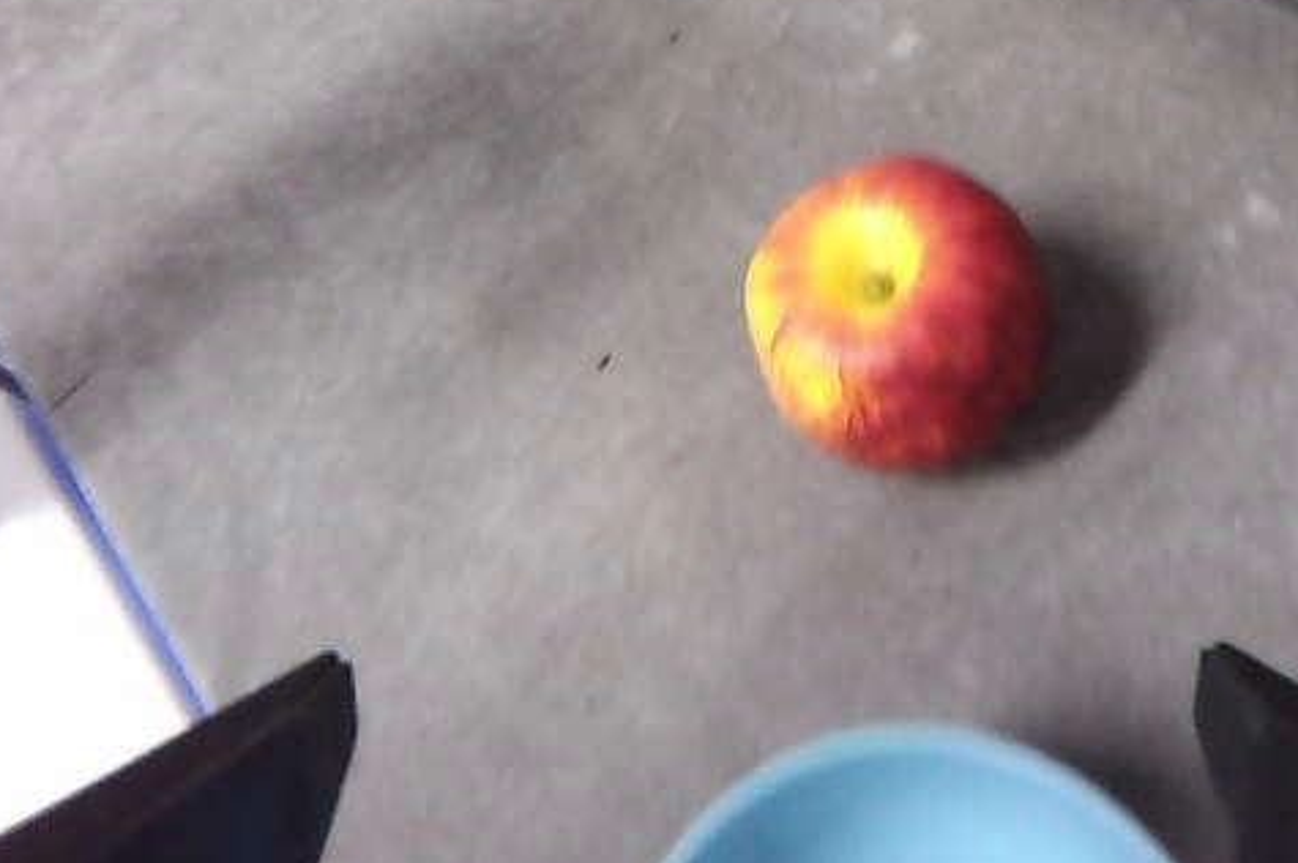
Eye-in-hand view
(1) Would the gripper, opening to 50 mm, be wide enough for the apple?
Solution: no
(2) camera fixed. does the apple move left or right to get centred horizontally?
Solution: left
